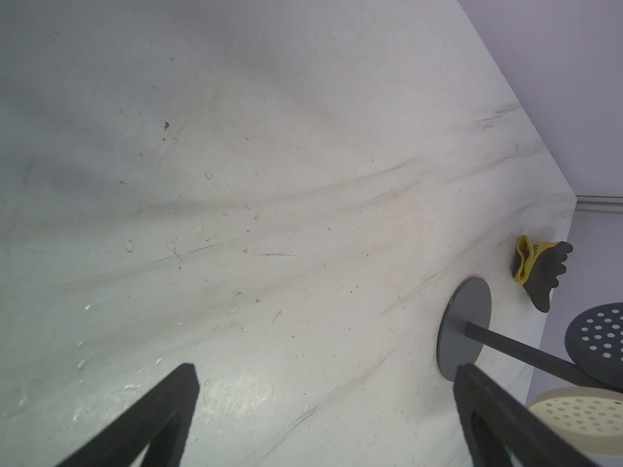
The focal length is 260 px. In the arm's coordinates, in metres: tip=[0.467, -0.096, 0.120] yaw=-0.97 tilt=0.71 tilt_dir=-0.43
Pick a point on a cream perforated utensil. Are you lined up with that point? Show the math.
Cream perforated utensil: pixel (601, 420)
Going straight down, the gripper lands at: (242, 295)
Gap right in the image ≈ 0.296 m
Gap up in the image ≈ -0.143 m
Image right, in the arm's axes = (cos(yaw), sin(yaw)) = (cos(-0.97), sin(-0.97)) = (0.565, -0.825)
Image up, in the arm's axes = (-sin(yaw), cos(yaw)) = (0.825, 0.565)
Move = gap right × image right + gap up × image up = 0.296 × (0.565, -0.825) + (-0.143) × (0.825, 0.565) = (0.049, -0.325) m
New position = tip + move = (0.467, -0.096) + (0.049, -0.325) = (0.516, -0.421) m
Length of the move = √(0.049² + (-0.325)²) = 0.329 m
Lined up (within 0.02 m)? 0.329 ≥ 0.02, so no
